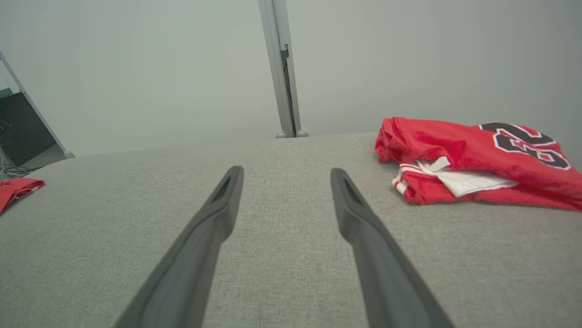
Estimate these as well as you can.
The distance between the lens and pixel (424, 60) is 22 in.
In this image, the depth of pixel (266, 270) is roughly 8 in.
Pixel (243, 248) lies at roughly 9 in from the camera.
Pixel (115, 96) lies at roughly 29 in from the camera.
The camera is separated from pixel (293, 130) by 29 in.
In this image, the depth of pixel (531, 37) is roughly 19 in.
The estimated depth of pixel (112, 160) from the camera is 19 in.
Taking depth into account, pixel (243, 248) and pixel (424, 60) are 24 in apart.
